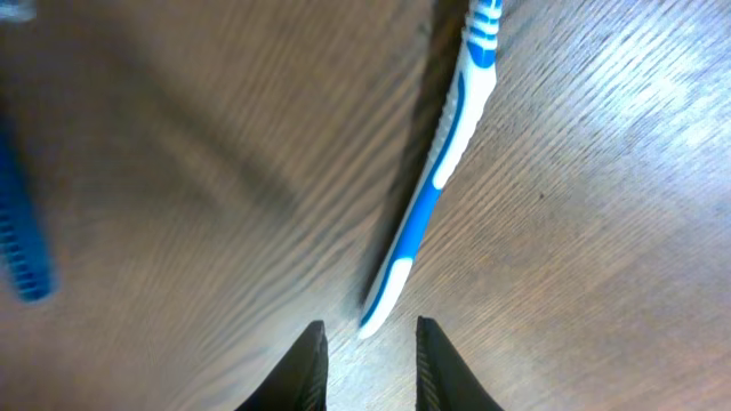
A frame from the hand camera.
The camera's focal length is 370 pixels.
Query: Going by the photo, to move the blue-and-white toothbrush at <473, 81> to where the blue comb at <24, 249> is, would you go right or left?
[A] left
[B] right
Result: A
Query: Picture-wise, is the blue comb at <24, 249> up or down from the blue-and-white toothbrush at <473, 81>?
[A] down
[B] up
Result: A
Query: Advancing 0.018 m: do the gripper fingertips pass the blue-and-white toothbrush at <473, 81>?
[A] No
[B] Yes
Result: A
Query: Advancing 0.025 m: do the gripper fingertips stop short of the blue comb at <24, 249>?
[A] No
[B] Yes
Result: B
